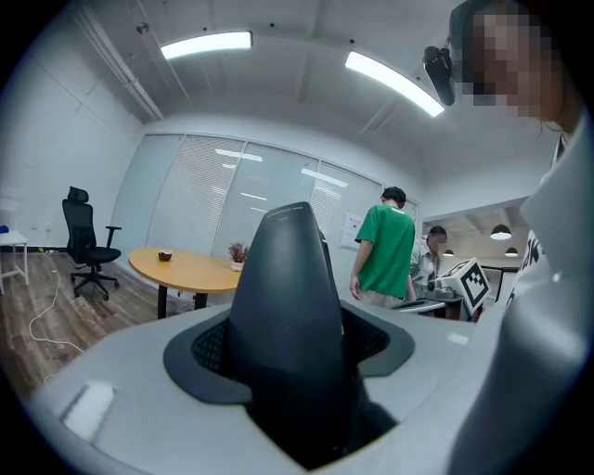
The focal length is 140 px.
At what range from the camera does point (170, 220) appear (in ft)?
4.93

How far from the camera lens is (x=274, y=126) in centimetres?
183.2

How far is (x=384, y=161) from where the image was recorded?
2135 millimetres

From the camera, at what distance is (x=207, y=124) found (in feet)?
5.42

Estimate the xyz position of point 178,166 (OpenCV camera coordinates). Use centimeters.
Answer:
(-167.8, -101.1, 155.6)

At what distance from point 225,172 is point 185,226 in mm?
902

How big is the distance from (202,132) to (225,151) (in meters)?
0.60

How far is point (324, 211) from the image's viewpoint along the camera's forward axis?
188.1 centimetres

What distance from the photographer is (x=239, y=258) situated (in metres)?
1.17

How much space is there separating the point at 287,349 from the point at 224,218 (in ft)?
5.99

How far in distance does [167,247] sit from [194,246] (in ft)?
1.39

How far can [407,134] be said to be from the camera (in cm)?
205.0

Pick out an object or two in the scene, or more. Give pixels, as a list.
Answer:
- handset (286,305)

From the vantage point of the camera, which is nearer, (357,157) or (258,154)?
(258,154)

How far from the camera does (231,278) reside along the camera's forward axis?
931 mm

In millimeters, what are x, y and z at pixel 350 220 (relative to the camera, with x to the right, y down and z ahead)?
(807, -231, 1945)

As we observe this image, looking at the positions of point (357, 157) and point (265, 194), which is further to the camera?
point (357, 157)

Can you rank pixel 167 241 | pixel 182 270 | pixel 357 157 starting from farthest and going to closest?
pixel 357 157 → pixel 167 241 → pixel 182 270
